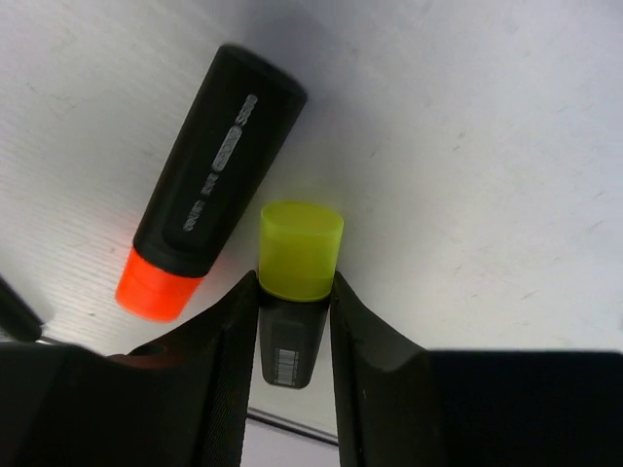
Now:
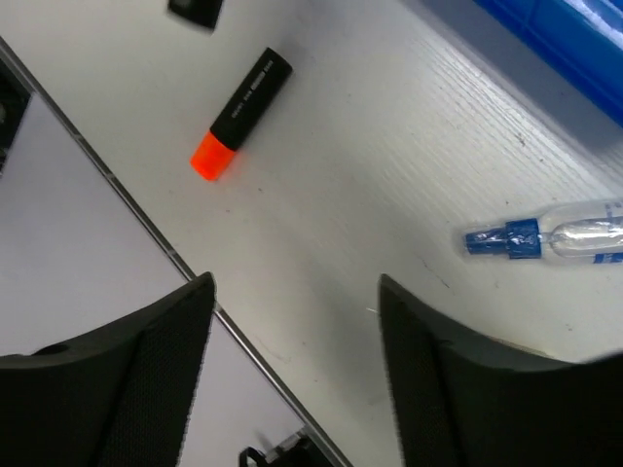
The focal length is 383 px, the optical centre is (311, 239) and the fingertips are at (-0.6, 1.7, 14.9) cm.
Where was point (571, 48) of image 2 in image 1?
out of view
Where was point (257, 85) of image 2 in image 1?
[227, 157]
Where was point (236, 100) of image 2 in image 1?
[180, 201]
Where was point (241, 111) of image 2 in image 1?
[205, 213]
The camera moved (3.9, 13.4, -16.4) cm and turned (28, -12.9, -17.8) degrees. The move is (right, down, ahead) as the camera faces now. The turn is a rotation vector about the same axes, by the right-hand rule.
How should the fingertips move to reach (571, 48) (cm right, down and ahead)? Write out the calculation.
Same point in image 1: out of view, so can't triangulate
Depth by eye ~ 18.3 cm
Right of the camera ~ 12.6 cm
Down from the camera ~ -9.3 cm
Offset = (right, down, depth) - fingertips = (12.6, -9.3, 18.3) - (-0.6, 1.7, 14.9) = (13.2, -11.0, 3.4) cm
Is that point where the fingertips would close? no
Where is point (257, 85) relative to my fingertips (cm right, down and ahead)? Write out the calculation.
Same point in image 1: (227, 157)
Lens distortion: small
Corrected for the turn = (227, 157) rotated by (-28, 12.9, 17.8) degrees = (314, 337)
Disparity in y = 337 - 85 = 252 px
Pixels from centre = 337 - 239 = 98 px
Depth = (focal length * move down - pixels from centre * move ahead) / disparity = (383 * 13.4 - 98 * (-16.4)) / 252 = (5132.2 - (-1607.2)) / 252 = 6739.4 / 252 = 26.7 cm
Right of the camera = (x - centre x) * depth / focal length = (257 - 311) * 26.7 / 383 = -3.8 cm
Down from the camera = (y - centre y) * depth / focal length = (85 - 239) * 26.7 / 383 = -10.7 cm
Offset = (right, down, depth) - fingertips = (-3.8, -10.7, 26.7) - (-0.6, 1.7, 14.9) = (-3.2, -12.4, 11.8) cm
Is that point where the fingertips would close? no
